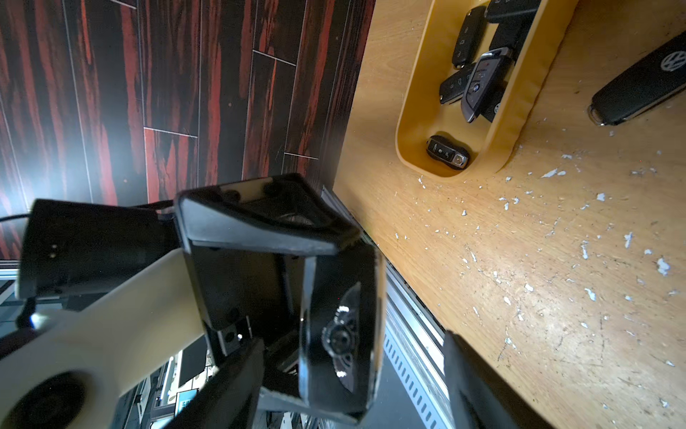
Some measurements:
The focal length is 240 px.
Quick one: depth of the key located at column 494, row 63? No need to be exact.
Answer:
The camera is 11 inches from the key located at column 494, row 63.
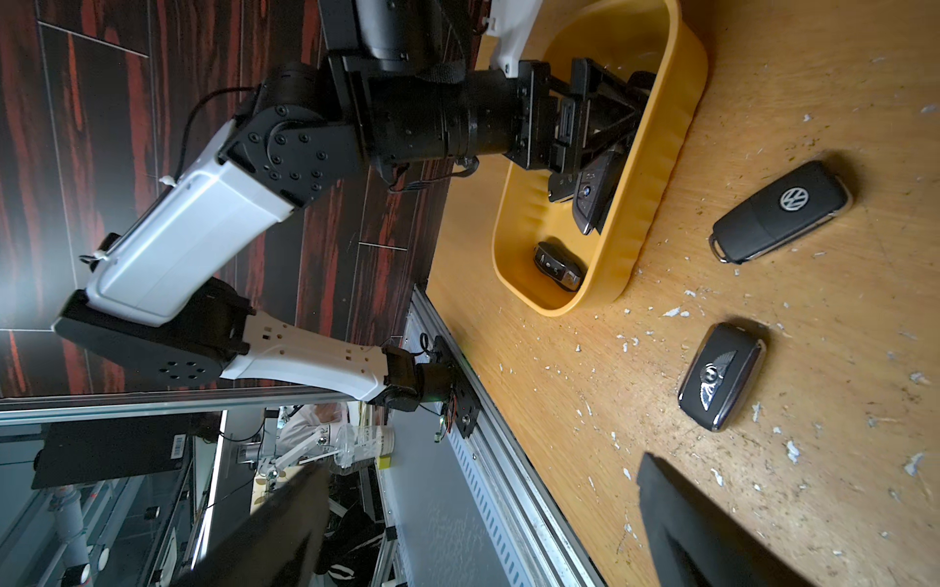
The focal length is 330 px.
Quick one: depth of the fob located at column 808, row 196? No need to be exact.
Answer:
The camera is 7 inches from the fob located at column 808, row 196.
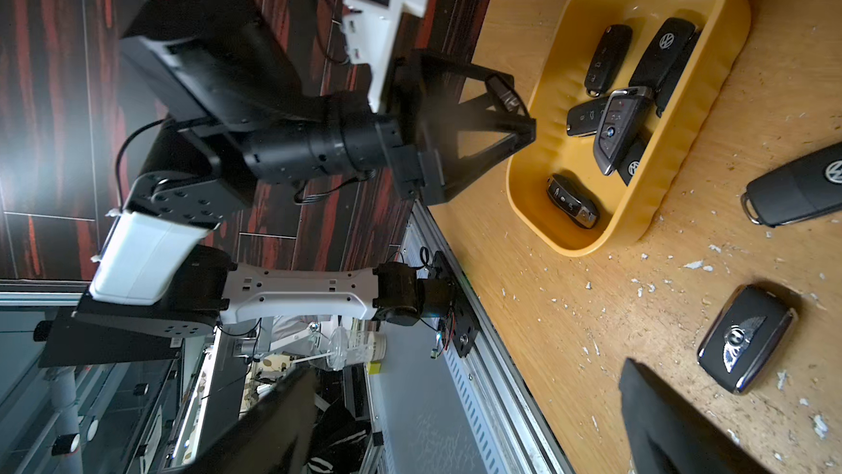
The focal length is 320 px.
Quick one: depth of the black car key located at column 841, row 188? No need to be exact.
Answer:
The camera is 7 inches from the black car key located at column 841, row 188.
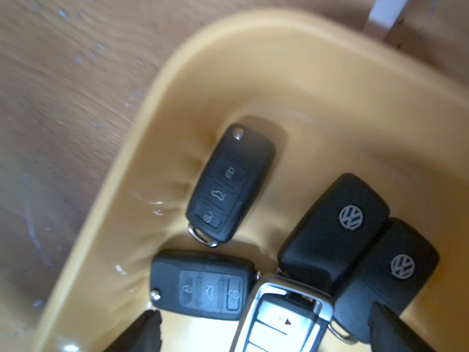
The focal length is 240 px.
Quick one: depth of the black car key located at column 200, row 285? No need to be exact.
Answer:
The camera is 5 inches from the black car key located at column 200, row 285.
